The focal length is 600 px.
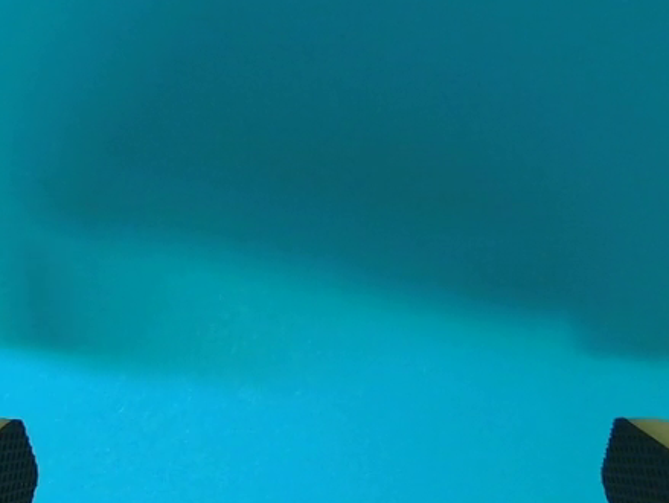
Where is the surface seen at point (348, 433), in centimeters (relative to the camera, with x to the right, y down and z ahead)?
(0.3, 3.5, 11.8)

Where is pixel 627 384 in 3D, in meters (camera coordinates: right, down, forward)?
(0.055, 0.025, 0.115)

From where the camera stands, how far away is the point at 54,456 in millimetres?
120

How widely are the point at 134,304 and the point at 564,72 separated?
8.3 cm

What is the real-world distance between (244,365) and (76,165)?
46mm

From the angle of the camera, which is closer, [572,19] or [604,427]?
[572,19]

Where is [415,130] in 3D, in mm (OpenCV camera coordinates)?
(13, -20, 97)

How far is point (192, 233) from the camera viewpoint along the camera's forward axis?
10.3cm

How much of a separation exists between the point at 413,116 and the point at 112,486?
3.72 inches

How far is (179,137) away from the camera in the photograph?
97 millimetres

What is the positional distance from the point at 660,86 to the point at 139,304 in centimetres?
9.5

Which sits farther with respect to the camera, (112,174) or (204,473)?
(204,473)

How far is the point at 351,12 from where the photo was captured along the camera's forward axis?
0.297 ft

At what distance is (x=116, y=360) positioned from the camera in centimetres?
11.2

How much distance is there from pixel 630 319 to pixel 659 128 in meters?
0.04

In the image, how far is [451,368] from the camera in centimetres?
11.3

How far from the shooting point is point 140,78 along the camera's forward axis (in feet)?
0.31

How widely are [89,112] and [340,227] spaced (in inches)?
1.80

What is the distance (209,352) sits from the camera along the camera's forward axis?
111 millimetres

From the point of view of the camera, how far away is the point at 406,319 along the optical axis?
0.359 feet

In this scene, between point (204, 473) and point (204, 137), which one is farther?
point (204, 473)
